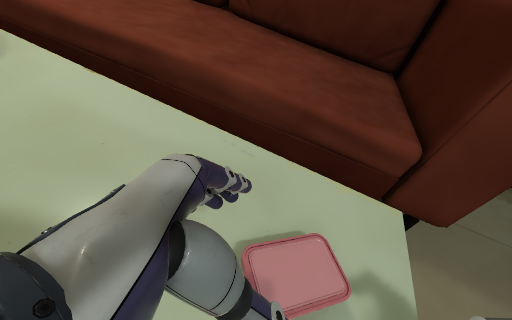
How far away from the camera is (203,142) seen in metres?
0.477

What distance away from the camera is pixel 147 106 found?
514 millimetres

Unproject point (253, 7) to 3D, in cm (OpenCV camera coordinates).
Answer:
(-1.1, -69.3, 105.8)

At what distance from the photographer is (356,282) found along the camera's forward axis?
0.346 m

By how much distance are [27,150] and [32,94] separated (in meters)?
0.162

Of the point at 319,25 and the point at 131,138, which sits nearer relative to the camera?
the point at 131,138

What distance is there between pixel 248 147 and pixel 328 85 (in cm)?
47.0

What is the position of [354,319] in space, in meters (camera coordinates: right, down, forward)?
(0.131, 0.211, 0.309)

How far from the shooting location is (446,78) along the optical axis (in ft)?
2.324

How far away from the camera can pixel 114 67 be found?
30.92 inches

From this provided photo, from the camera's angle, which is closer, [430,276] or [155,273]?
[155,273]

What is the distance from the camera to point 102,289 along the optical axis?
61mm

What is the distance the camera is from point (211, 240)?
9.8cm

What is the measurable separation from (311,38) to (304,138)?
1.936 feet

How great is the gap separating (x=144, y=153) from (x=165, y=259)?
380mm

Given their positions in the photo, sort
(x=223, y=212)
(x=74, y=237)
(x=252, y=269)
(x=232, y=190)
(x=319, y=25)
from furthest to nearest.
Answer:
(x=319, y=25) > (x=223, y=212) > (x=252, y=269) > (x=232, y=190) > (x=74, y=237)

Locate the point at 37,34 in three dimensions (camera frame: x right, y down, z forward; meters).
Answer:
(-0.749, -0.430, 0.799)

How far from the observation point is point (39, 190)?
1.063 ft

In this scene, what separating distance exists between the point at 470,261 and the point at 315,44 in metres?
1.102

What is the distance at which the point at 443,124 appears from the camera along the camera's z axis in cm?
63.5

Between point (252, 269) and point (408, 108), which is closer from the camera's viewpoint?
point (252, 269)

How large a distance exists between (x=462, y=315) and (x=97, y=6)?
1567 mm

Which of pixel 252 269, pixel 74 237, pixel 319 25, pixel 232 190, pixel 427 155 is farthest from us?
pixel 319 25
